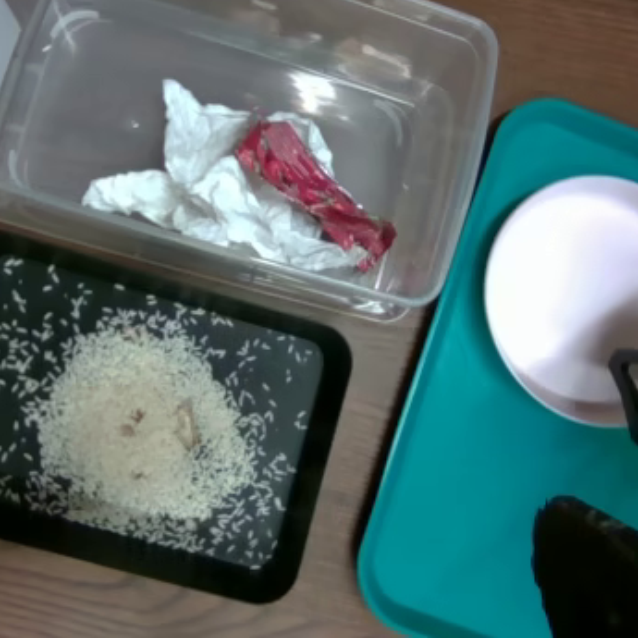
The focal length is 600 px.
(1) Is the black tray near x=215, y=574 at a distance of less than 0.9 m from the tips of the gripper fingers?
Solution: yes
